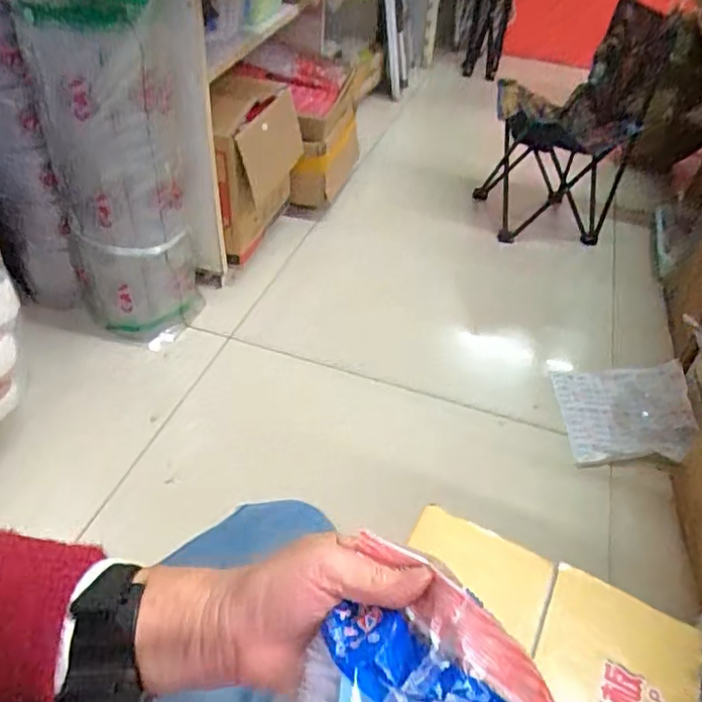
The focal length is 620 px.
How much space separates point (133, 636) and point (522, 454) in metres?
0.915

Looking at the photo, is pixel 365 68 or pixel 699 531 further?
pixel 365 68

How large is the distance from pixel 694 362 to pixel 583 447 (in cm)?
31.3

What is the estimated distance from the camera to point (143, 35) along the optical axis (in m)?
1.043

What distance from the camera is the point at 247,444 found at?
3.828 ft

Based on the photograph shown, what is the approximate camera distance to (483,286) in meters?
1.632

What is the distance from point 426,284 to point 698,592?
3.071ft

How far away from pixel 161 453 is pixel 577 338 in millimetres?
1012

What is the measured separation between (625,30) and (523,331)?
76.0cm

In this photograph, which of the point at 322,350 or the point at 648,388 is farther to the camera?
the point at 322,350

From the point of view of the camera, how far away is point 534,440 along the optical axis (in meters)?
1.156

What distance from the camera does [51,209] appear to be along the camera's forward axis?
123.6 centimetres

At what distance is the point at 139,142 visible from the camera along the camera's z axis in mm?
1054

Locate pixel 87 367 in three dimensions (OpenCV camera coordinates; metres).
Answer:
(-0.519, 0.032, 1.212)

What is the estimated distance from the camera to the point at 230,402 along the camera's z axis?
1.208 metres

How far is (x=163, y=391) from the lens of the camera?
47.89 inches

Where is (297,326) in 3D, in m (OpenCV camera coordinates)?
(-0.136, -0.063, 1.548)

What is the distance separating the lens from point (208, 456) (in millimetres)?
1149

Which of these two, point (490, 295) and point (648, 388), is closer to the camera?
point (648, 388)

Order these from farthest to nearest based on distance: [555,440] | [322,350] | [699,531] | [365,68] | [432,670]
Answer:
1. [365,68]
2. [322,350]
3. [555,440]
4. [699,531]
5. [432,670]

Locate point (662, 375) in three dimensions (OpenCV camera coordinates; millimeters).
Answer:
(651, 51, 1292)

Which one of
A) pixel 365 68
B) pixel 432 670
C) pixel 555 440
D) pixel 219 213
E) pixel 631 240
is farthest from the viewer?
pixel 365 68

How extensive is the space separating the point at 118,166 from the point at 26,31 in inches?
10.70
